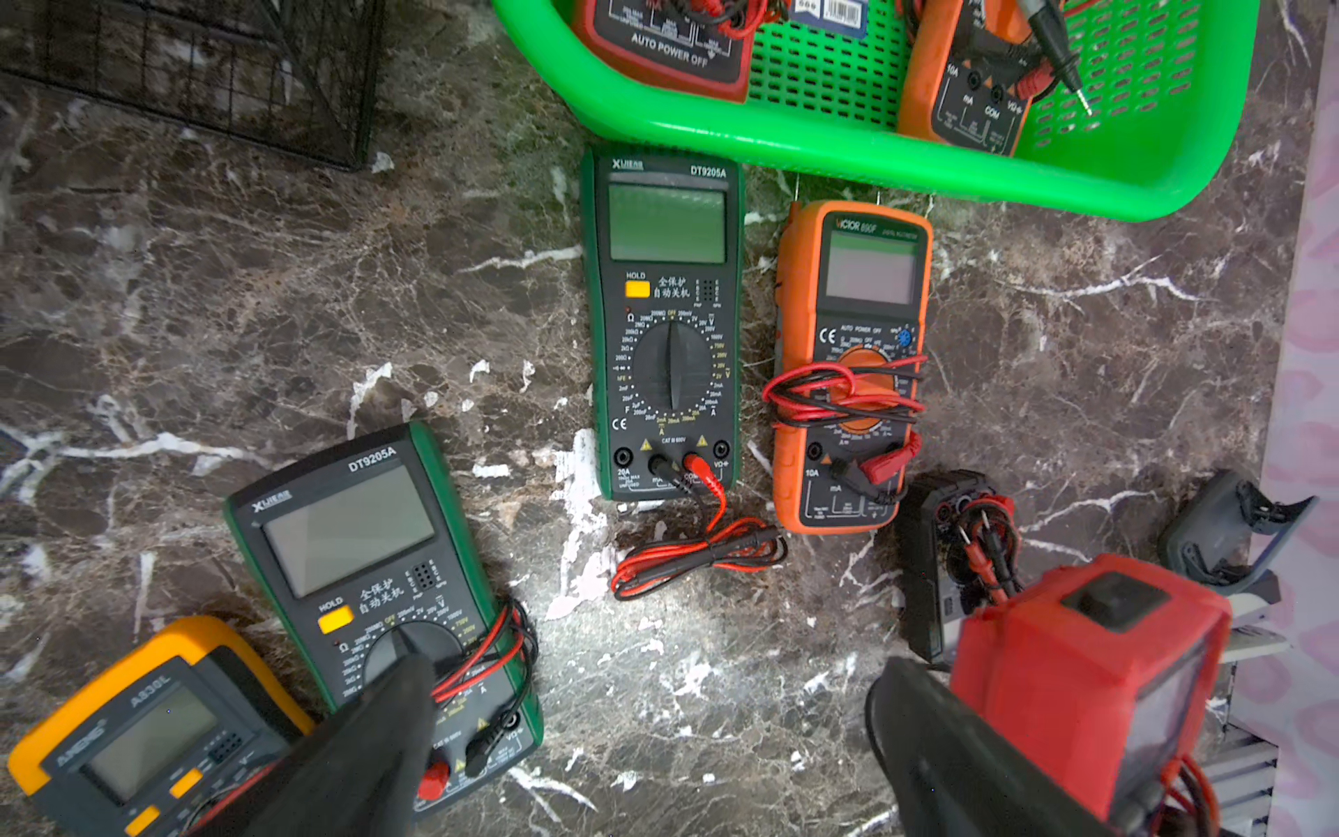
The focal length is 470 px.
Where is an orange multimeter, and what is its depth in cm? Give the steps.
Position in the image: (853, 266)
Endpoints: (777, 364), (919, 371)
Apparent span = sqrt((919 - 777)^2 + (371 - 364)^2) = 142 px
True span ≈ 8.0 cm
Distance = focal length * true span / apparent span = 470 * 8.0 / 142 = 26.5 cm
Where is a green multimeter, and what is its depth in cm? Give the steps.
Position in the image: (662, 204)
Endpoints: (591, 324), (738, 324)
Apparent span = 738 - 591 = 147 px
True span ≈ 7.9 cm
Distance = focal length * true span / apparent span = 470 * 7.9 / 147 = 25.3 cm
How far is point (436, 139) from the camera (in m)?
0.23
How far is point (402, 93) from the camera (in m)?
0.23
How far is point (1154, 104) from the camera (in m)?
0.26
